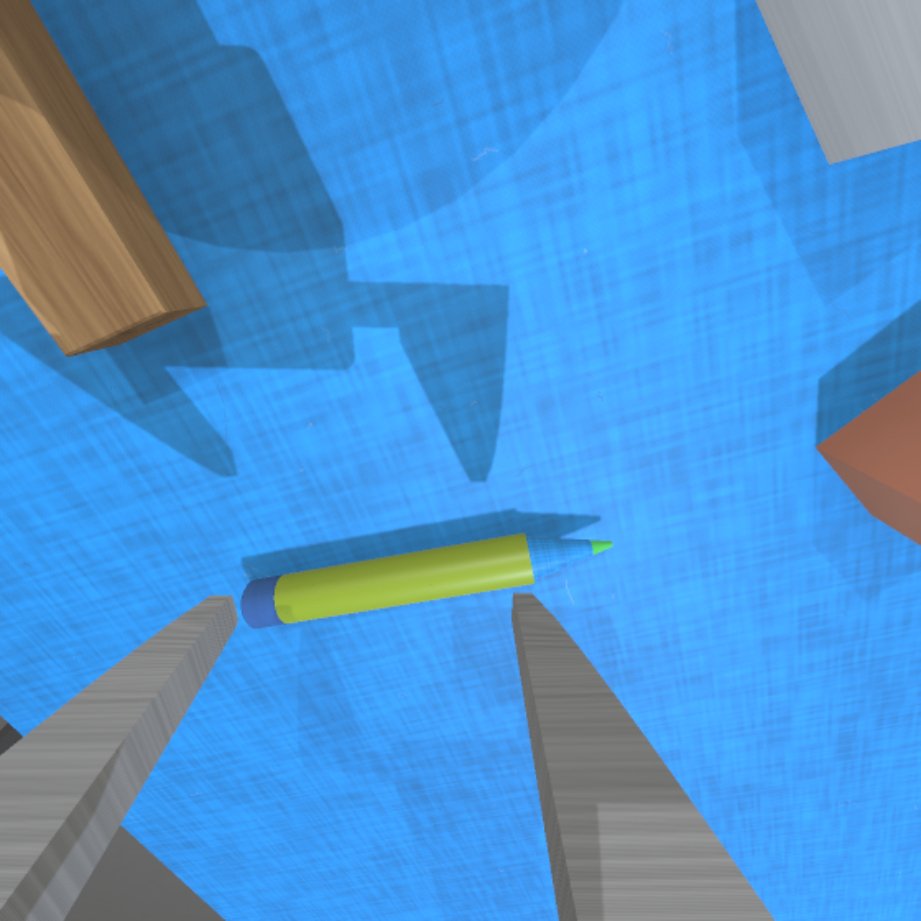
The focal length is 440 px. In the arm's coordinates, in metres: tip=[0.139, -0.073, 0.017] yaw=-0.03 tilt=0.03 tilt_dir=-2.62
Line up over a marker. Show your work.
Marker: at (410, 578)
Going straight down, the gripper lands at: (395, 525)
Error right in the picture ≈ 0.007 m
Error up in the picture ≈ -0.012 m
Picture right, in the arm's axes = (cos(yaw), sin(yaw)) = (cos(-0.03), sin(-0.03)) = (1.000, -0.030)
Picture up, in the arm's axes = (-sin(yaw), cos(yaw)) = (0.030, 1.000)
Move = error right × picture right + error up × picture up = 0.007 × (1.000, -0.030) + (-0.012) × (0.030, 1.000) = (0.007, -0.012) m
Target = tip + move = (0.139, -0.073) + (0.007, -0.012) = (0.146, -0.085) m
Distance to move = √(0.007² + (-0.012)²) = 0.014 m
Lined up before the move (within 0.02 m)? 0.014 < 0.02, so yes
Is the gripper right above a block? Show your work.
Block: at (74, 206)
Going straight down, the gripper lands at: (395, 525)
Error right in the picture ≈ -0.067 m
Error up in the picture ≈ 0.103 m
Picture right, in the arm's axes = (cos(yaw), sin(yaw)) = (cos(-0.03), sin(-0.03)) = (1.000, -0.030)
Picture up, in the arm's axes = (-sin(yaw), cos(yaw)) = (0.030, 1.000)
Move = error right × picture right + error up × picture up = -0.067 × (1.000, -0.030) + 0.103 × (0.030, 1.000) = (-0.064, 0.105) m
Target = tip + move = (0.139, -0.073) + (-0.064, 0.105) = (0.075, 0.032) m
Distance to move = √((-0.064)² + 0.105²) = 0.123 m
Lined up (within 0.02 m)? 0.123 ≥ 0.02, so no
